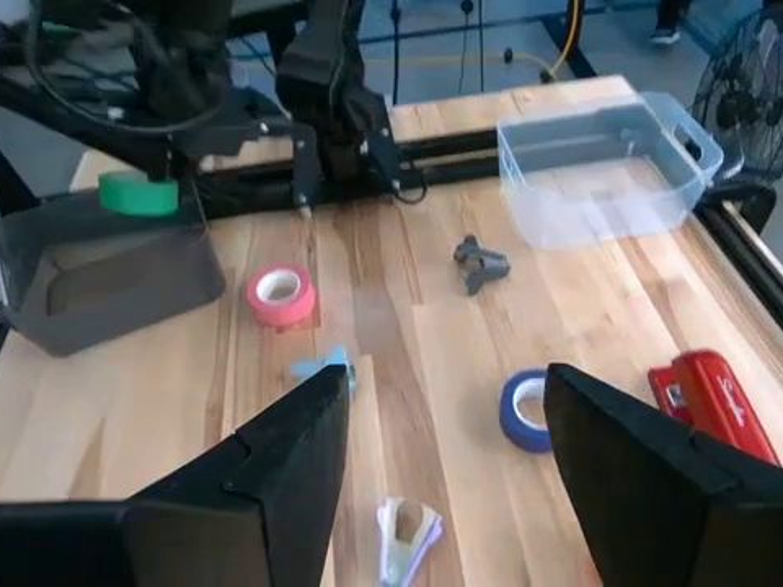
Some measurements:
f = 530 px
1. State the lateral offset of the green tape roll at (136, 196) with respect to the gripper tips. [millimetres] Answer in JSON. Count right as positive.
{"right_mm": -234}
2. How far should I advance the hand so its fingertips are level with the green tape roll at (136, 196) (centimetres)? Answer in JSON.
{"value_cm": 34.3}
